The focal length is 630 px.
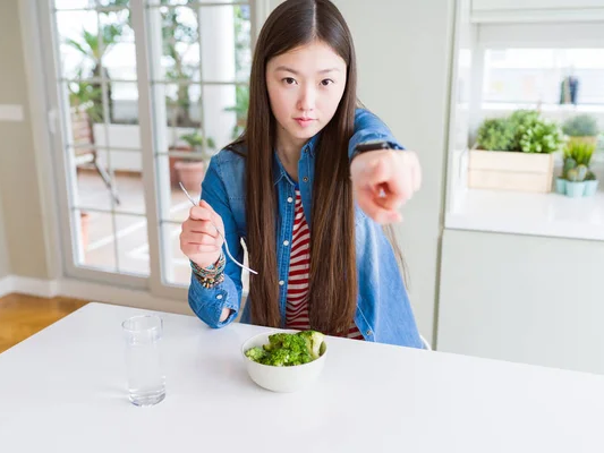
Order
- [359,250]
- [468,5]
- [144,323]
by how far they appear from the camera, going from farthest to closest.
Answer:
[468,5] → [359,250] → [144,323]

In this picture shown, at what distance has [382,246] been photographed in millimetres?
1482

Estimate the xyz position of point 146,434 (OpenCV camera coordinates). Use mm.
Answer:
(-235, 315, 955)

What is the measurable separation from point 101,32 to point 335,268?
2476mm

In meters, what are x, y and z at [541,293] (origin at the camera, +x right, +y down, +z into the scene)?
(0.85, 0.24, 2.24)

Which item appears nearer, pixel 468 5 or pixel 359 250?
pixel 359 250

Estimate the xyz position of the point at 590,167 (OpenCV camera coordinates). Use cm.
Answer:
(119, -25, 262)

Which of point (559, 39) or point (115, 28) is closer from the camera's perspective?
point (559, 39)

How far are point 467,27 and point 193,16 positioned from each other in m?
2.17

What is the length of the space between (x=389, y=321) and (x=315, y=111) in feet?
1.80

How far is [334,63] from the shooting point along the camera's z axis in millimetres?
1198

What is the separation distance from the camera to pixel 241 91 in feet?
19.4

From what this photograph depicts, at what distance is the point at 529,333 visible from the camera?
2.29 metres

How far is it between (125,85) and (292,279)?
5.14 metres

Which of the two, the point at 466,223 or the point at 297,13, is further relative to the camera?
the point at 466,223

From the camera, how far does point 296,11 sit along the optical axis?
1207 millimetres

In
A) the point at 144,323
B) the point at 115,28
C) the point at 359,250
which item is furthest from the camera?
the point at 115,28

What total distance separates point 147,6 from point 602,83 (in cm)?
209

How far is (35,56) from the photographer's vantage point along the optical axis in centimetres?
333

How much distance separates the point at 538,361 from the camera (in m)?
2.31

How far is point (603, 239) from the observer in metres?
2.11

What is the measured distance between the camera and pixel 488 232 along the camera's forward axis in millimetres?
2255

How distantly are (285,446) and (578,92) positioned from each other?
7.31 feet
